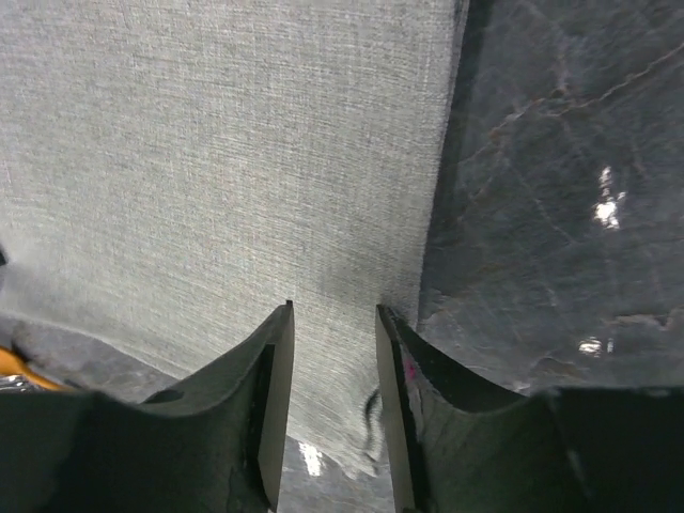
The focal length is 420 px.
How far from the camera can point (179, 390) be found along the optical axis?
0.08 metres

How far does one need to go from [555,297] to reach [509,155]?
1.81 inches

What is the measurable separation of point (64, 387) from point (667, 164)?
374mm

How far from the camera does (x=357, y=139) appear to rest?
133 mm

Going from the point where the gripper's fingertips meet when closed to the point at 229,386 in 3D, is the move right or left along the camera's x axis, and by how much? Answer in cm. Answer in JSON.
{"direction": "left", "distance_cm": 1.9}

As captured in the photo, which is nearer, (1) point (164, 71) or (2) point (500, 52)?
(2) point (500, 52)

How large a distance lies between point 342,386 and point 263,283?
0.181 ft

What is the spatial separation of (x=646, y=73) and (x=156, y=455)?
0.12 m

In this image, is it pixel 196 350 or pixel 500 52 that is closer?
pixel 500 52

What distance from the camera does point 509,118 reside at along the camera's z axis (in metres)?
0.11

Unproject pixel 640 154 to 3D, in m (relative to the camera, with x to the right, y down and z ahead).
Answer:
(0.076, -0.026, 0.104)

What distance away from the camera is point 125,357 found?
0.26 m

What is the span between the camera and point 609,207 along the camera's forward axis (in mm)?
111

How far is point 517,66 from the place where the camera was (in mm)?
108

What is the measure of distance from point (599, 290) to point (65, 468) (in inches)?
5.18

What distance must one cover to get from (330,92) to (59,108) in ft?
0.45

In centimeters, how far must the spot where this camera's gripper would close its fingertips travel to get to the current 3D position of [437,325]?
3.7

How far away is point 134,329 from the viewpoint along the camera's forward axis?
0.23 metres

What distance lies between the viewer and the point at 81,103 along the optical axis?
0.18 meters

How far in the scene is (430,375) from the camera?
85 mm

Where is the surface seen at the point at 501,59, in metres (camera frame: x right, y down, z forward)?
(0.043, -0.052, 0.109)

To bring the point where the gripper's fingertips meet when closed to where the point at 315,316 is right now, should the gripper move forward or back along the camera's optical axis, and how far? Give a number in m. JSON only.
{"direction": "forward", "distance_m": 0.021}

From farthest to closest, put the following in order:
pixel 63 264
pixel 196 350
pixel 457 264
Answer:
1. pixel 63 264
2. pixel 196 350
3. pixel 457 264

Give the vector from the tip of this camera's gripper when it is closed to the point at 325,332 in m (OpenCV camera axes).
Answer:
(-0.004, 0.010, 0.022)

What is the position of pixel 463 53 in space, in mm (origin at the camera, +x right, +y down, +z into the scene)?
(33, -55, 113)

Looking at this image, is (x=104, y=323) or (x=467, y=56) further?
(x=104, y=323)

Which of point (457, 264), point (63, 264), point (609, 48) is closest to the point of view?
point (609, 48)
